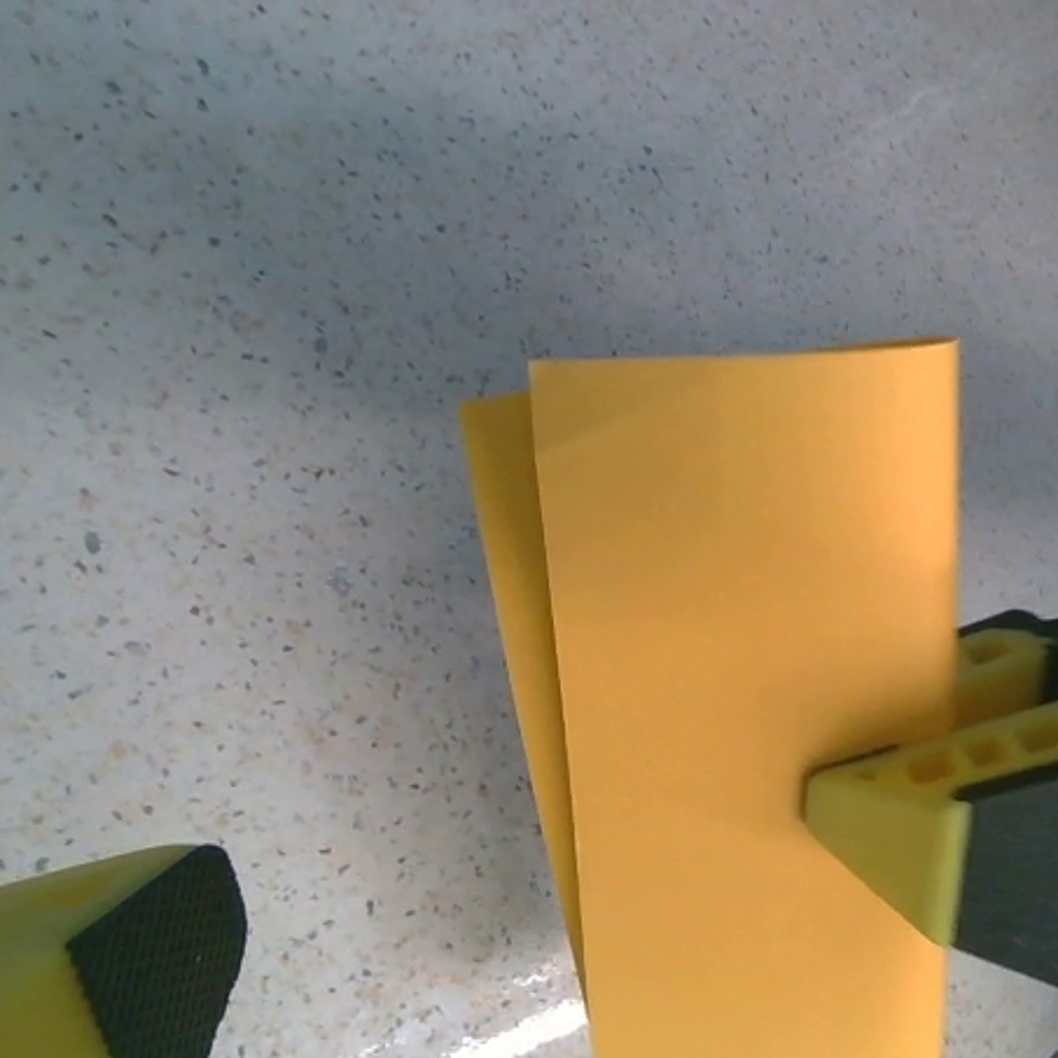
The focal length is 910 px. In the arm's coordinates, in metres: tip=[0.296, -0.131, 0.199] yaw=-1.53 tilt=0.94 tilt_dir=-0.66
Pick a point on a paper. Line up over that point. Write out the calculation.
Paper: at (729, 678)
Spot straight below the gripper: (194, 796)
Error right in the picture: about 0.070 m
Error up in the picture: about 0.027 m
Picture right, in the arm's axes = (cos(yaw), sin(yaw)) = (cos(-1.53), sin(-1.53)) = (0.041, -0.999)
Picture up, in the arm's axes = (-sin(yaw), cos(yaw)) = (0.999, 0.041)
Move = error right * picture right + error up * picture up = 0.070 * (0.041, -0.999) + 0.027 * (0.999, 0.041) = (0.030, -0.069) m
New position = tip + move = (0.296, -0.131) + (0.030, -0.069) = (0.326, -0.200) m
Length of the move = sqrt(0.030^2 + (-0.069)^2) = 0.075 m
Lined up already (within 0.02 m)? 0.075 >= 0.02, so no
